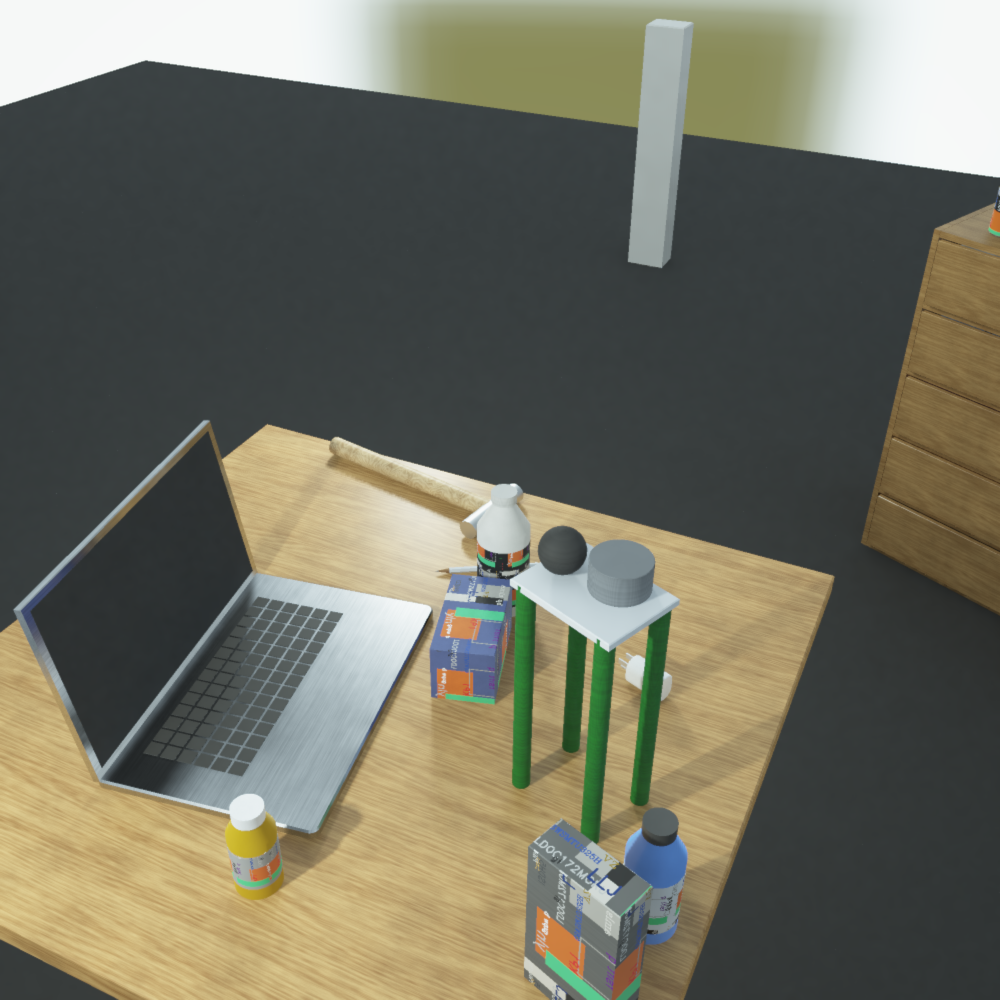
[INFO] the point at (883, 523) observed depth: 260.8 cm
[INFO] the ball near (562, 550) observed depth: 97.0 cm
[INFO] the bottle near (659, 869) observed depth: 93.2 cm
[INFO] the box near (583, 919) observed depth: 84.7 cm
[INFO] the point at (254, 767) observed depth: 113.4 cm
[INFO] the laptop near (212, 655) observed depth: 127.1 cm
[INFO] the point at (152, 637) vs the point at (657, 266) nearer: the point at (152, 637)
